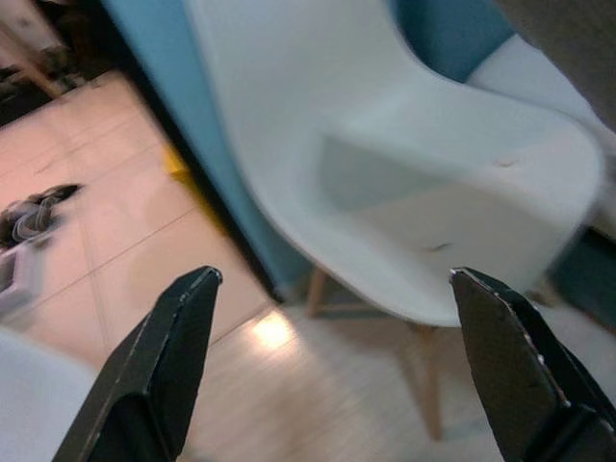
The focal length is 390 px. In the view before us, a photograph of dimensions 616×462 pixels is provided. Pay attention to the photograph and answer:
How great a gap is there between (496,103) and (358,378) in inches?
24.66

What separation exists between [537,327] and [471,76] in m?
0.88

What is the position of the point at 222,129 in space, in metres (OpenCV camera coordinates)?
(-0.148, -0.166, 0.651)

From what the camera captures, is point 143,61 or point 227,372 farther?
point 227,372

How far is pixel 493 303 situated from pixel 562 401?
0.03m

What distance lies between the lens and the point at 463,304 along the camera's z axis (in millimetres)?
105

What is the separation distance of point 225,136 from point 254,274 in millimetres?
424

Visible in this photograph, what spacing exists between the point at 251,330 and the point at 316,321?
0.545ft

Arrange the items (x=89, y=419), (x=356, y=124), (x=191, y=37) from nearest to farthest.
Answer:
(x=89, y=419) → (x=191, y=37) → (x=356, y=124)

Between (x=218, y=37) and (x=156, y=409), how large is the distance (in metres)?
0.55

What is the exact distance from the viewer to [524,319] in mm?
80

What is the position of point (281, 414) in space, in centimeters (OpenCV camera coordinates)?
(-6.5, 39.5, 83.2)

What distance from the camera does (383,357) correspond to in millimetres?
859

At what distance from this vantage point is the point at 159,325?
7.9cm

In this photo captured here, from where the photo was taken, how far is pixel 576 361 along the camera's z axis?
7.3 cm

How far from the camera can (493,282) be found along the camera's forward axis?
0.10 m

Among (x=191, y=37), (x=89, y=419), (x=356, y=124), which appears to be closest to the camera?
(x=89, y=419)

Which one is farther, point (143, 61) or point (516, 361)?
point (143, 61)

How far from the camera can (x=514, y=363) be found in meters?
0.08

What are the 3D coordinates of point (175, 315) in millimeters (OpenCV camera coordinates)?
(-28, 18, 81)

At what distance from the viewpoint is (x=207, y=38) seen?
1.748ft

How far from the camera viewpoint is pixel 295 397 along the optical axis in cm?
84.8

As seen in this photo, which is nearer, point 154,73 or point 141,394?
point 141,394
